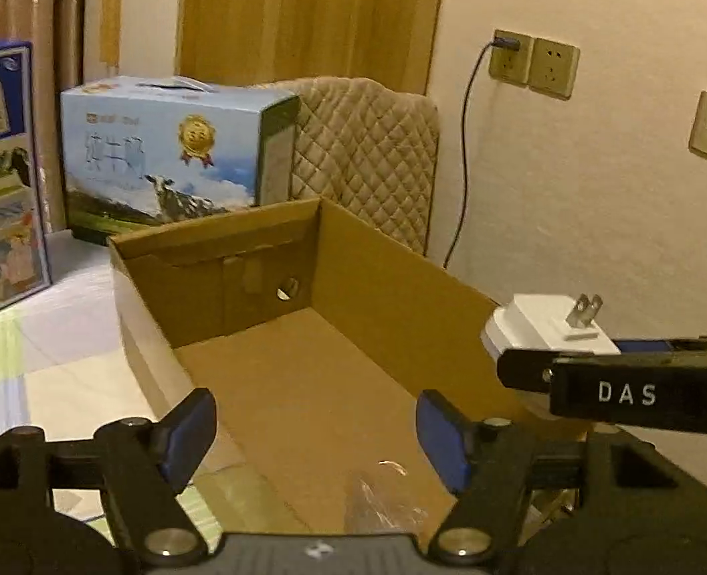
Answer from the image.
The z-distance from the camera to pixel (460, 162) is 93.1 cm.
Seen from the camera, the open brown cardboard box @ (212, 269) lies at a depth of 44.0 cm.
Comparing pixel (304, 320) and pixel (83, 394), the smaller distance from the camera belongs to pixel (83, 394).
Measured from the camera, pixel (276, 209) is 45.4 cm away.
The distance from pixel (276, 209) to the open brown cardboard box @ (212, 269) is 8.1 cm.
Seen from the camera, of pixel (286, 477) and pixel (394, 371) the further one is pixel (394, 371).
Measured from the camera, pixel (532, 448) is 9.0 cm away.
